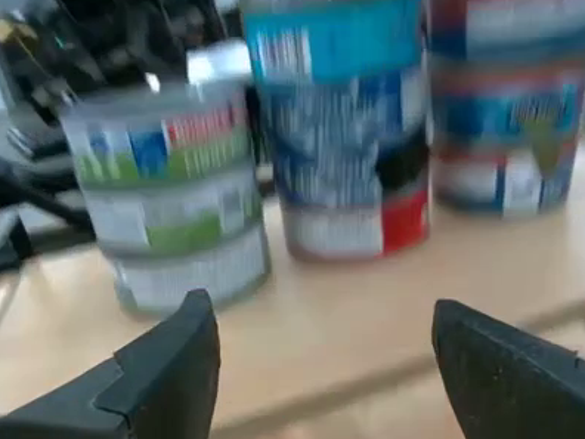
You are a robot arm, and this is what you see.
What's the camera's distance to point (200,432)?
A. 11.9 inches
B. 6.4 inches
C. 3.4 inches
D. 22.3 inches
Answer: C
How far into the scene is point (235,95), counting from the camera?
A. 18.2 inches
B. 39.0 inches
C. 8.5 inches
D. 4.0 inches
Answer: C
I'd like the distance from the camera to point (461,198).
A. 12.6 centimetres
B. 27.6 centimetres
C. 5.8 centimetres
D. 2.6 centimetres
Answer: B
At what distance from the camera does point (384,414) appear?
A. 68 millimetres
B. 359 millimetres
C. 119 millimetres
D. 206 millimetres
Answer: B
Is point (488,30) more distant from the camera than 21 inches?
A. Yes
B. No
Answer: B
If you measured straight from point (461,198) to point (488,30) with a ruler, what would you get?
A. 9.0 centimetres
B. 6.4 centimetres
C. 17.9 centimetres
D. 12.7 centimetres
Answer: A
